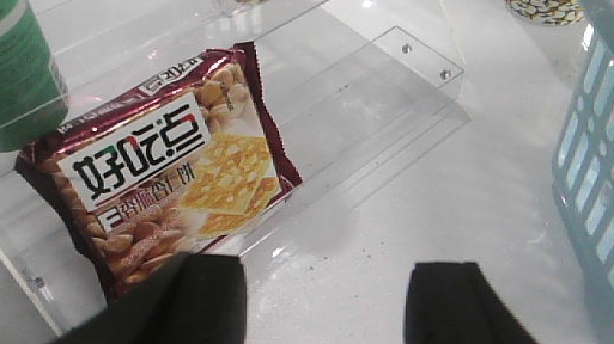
<question>What depth does the camera see the maroon snack packet at?</question>
<answer>0.338 m or so.</answer>
<question>teleop here, will the maroon snack packet fit between the pads at 0.06 m open?</question>
<answer>No</answer>
